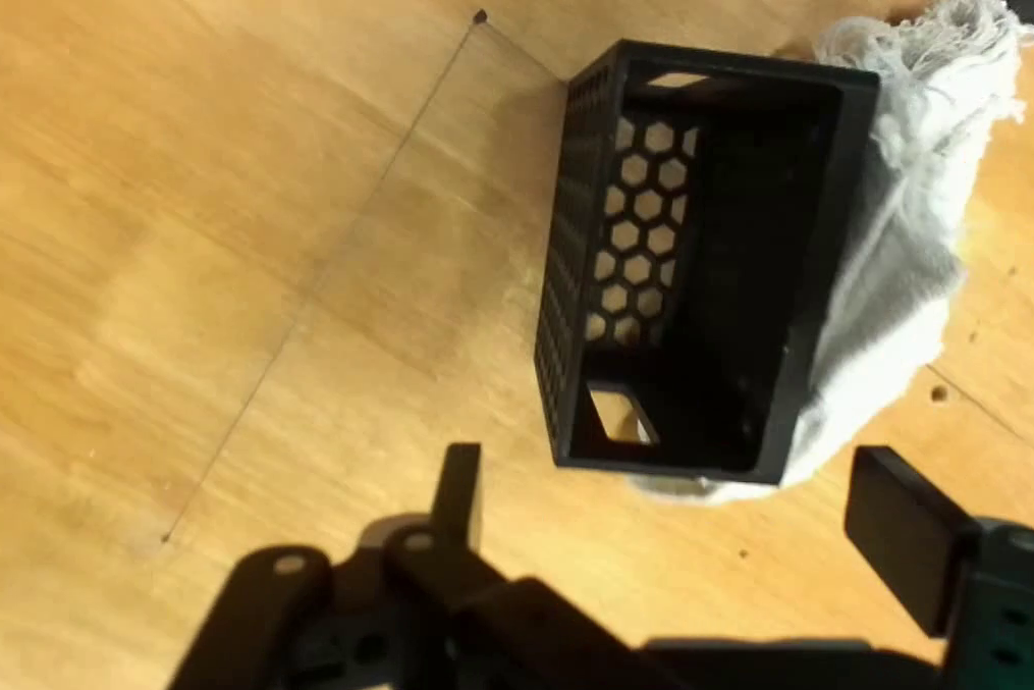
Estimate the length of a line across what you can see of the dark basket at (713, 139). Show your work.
Physical size ≈ 13.4 cm
Edge pixels: (673, 474), (727, 54)
Size in the image = sqrt((727 - 673)^2 + (474 - 54)^2) = 423 px
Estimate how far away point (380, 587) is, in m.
0.113
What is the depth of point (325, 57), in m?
0.331
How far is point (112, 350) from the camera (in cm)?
36.5
